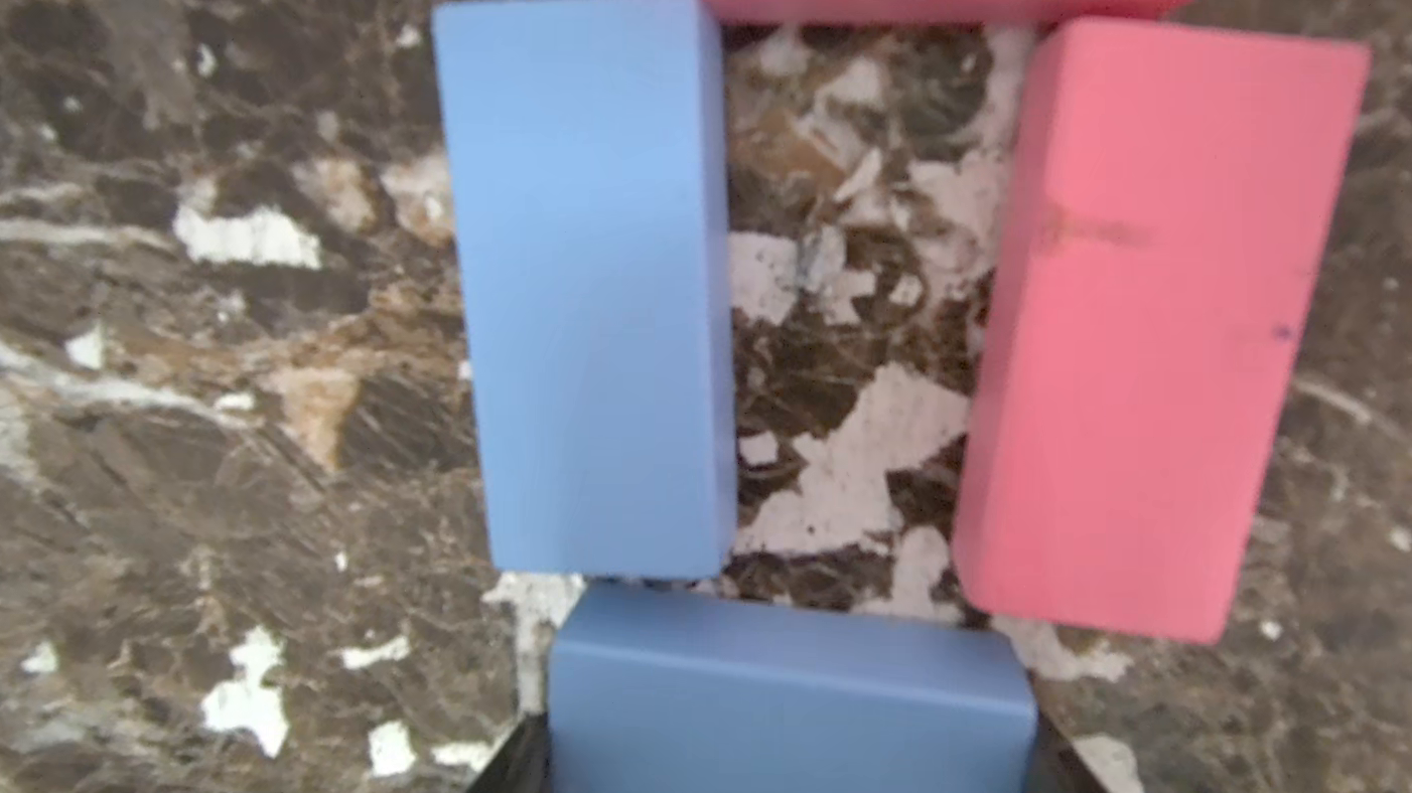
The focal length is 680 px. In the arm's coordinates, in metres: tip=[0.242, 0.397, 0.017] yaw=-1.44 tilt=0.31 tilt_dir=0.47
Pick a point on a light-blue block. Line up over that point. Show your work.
Light-blue block: at (791, 754)
Spot straight below the gripper: (780, 752)
Error right in the image ≈ 0.002 m
Error up in the image ≈ 0.007 m
Image right, in the arm's axes = (cos(yaw), sin(yaw)) = (cos(-1.44), sin(-1.44)) = (0.130, -0.991)
Image up, in the arm's axes = (-sin(yaw), cos(yaw)) = (0.991, 0.130)
Move = error right · image right + error up · image up = 0.002 · (0.130, -0.991) + 0.007 · (0.991, 0.130) = (0.007, -0.001) m
New position = tip + move = (0.242, 0.397) + (0.007, -0.001) = (0.249, 0.396) m
Distance to move = √(0.007² + (-0.001)²) = 0.007 m
Lined up before moving (within 0.02 m)? 0.007 < 0.02, so yes
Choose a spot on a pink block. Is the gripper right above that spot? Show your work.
Pink block: at (1155, 326)
Spot straight below the gripper: (780, 752)
Error right in the image ≈ 0.040 m
Error up in the image ≈ 0.058 m
Image right, in the arm's axes = (cos(yaw), sin(yaw)) = (cos(-1.44), sin(-1.44)) = (0.130, -0.991)
Image up, in the arm's axes = (-sin(yaw), cos(yaw)) = (0.991, 0.130)
Move = error right · image right + error up · image up = 0.040 · (0.130, -0.991) + 0.058 · (0.991, 0.130) = (0.063, -0.032) m
New position = tip + move = (0.242, 0.397) + (0.063, -0.032) = (0.305, 0.365) m
Distance to move = √(0.063² + (-0.032)²) = 0.071 m
Lined up (within 0.02 m)? 0.071 ≥ 0.02, so no
